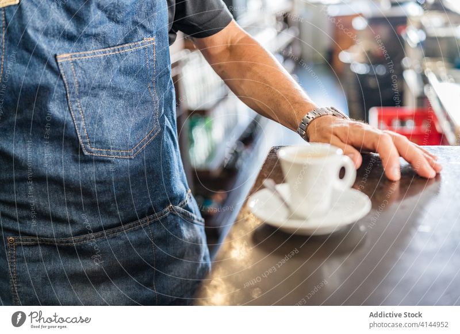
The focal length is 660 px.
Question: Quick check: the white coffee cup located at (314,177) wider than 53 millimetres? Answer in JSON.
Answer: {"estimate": true}

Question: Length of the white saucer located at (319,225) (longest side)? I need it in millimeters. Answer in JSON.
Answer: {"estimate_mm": 132}

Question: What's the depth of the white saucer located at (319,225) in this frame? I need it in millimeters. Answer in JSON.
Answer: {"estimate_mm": 704}

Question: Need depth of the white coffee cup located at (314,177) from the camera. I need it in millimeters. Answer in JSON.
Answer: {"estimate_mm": 734}

